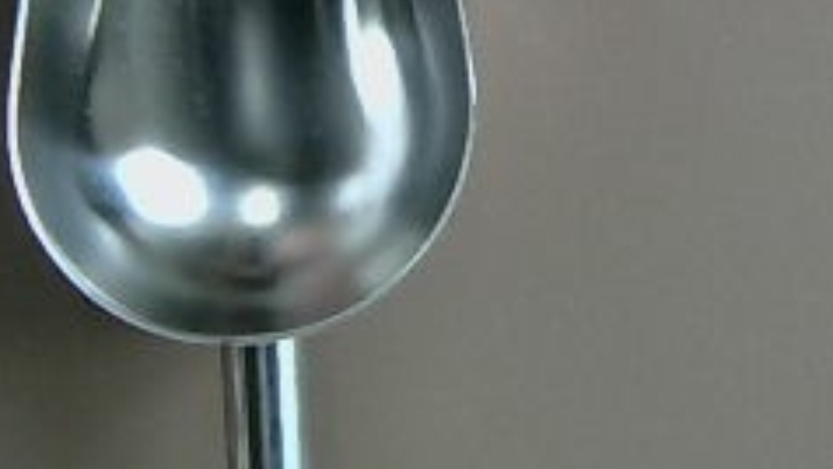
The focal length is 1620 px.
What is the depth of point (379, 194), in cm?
36.6
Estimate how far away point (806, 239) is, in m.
0.402
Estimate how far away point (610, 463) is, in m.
0.405
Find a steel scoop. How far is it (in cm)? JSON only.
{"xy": [246, 75], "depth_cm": 36.9}
